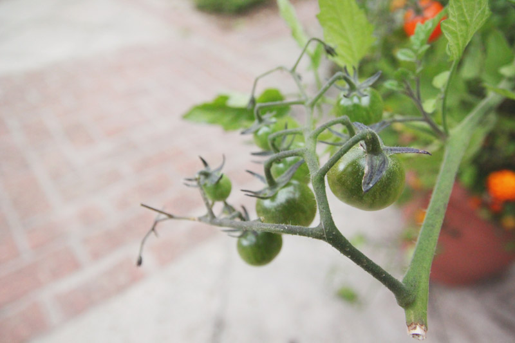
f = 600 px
The camera is separated from the spot at pixel (x=383, y=200) by 204 mm.
Relative to the camera, the green leaf located at (x=232, y=110) sits at a depth of 307 mm.
The green tomato located at (x=354, y=177) and the thick green stem located at (x=438, y=215) sit about 41 mm from each other.
The distance from the camera to the green tomato located at (x=354, y=177) comes out to 202 mm.
